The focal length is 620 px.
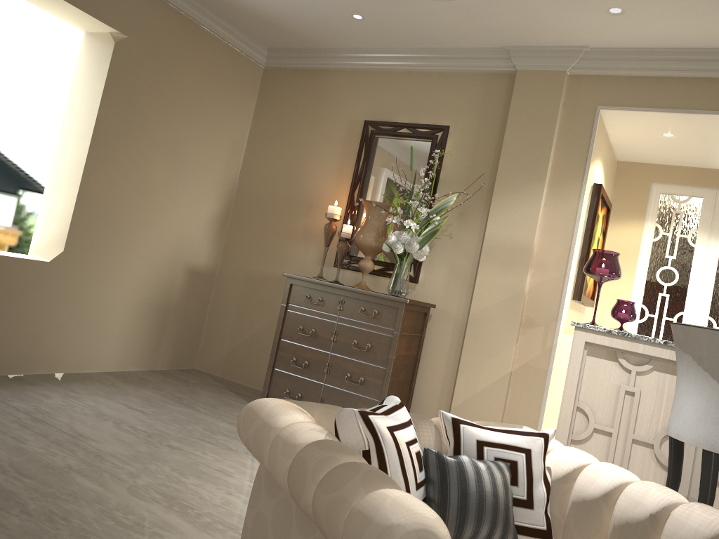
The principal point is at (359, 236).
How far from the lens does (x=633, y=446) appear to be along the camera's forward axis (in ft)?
9.04

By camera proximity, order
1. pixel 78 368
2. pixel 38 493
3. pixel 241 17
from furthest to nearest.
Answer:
1. pixel 241 17
2. pixel 78 368
3. pixel 38 493

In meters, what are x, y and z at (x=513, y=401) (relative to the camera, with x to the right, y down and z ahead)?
(0.85, 0.91, 3.42)

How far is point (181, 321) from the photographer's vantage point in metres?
4.27

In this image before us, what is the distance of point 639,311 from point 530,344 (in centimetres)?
122

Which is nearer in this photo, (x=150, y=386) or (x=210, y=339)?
(x=150, y=386)

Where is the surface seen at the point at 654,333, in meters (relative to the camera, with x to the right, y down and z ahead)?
(1.96, 0.65, 4.14)

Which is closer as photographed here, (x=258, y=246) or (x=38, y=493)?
(x=38, y=493)

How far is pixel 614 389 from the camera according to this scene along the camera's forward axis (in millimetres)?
2828

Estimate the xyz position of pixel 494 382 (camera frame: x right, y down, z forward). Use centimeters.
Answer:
(74, 81, 342)

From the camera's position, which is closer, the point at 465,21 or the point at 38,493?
the point at 38,493

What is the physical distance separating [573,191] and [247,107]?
93.7 inches

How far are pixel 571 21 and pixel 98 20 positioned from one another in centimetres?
252

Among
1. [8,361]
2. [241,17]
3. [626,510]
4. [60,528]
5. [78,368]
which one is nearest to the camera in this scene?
[626,510]

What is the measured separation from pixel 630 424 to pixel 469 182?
161cm

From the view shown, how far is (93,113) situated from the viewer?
137 inches

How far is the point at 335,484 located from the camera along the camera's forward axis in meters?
0.96

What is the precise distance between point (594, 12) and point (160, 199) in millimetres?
2718

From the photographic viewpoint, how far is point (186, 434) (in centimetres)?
284

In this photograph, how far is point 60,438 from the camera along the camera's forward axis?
2.45m

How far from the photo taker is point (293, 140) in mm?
4397

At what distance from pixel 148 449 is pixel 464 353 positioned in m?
1.77

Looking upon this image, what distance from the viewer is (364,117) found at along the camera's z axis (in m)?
4.16
